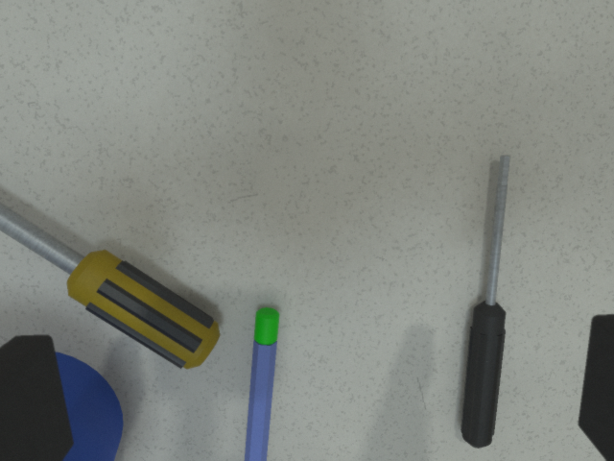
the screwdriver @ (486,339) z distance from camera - 17.2 cm
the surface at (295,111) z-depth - 16.3 cm
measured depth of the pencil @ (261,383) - 17.8 cm
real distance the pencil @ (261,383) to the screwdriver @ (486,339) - 8.4 cm
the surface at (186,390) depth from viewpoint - 18.8 cm
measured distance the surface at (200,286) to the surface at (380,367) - 7.6 cm
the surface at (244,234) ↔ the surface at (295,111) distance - 4.6 cm
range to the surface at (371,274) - 17.7 cm
